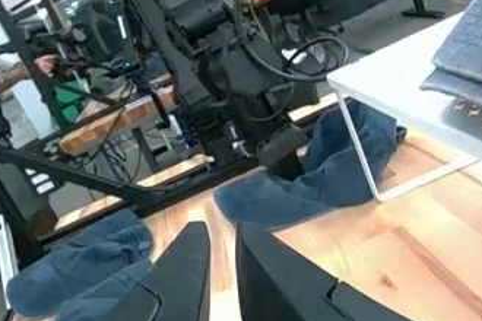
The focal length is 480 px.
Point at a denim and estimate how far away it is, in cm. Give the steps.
Position in the image: (111, 244)
Opposite edges: (10, 303), (145, 226)
Span in pixels = sqrt((145 - 10)**2 + (303 - 226)**2) = 155 px
True span ~ 21.3 cm
Distance = focal length * true span / span in pixels = 480 * 21.3 / 155 = 66.0 cm
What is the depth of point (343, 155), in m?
0.559
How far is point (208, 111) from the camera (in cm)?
73.0
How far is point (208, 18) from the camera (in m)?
0.558
